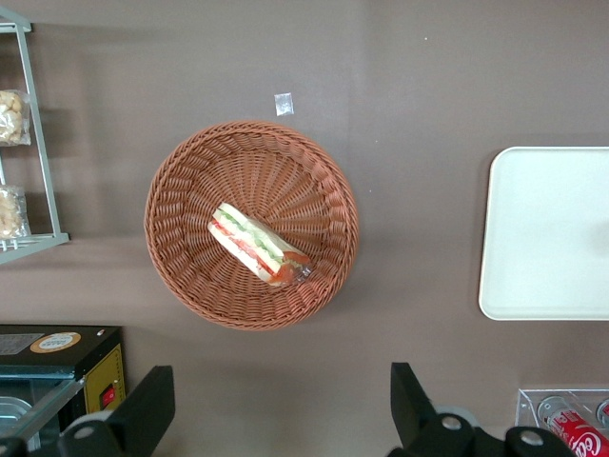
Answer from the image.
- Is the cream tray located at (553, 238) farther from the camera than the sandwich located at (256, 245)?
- Yes.
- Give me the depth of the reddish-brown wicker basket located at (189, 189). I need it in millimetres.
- The reddish-brown wicker basket located at (189, 189) sits about 540 mm away.
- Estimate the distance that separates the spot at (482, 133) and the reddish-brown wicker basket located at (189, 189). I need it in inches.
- approx 17.0 in
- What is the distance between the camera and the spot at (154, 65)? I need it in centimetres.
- It's 52.3 cm away.
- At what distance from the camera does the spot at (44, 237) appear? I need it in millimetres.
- I'd say 559 mm.
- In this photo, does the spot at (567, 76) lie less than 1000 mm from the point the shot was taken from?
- Yes.
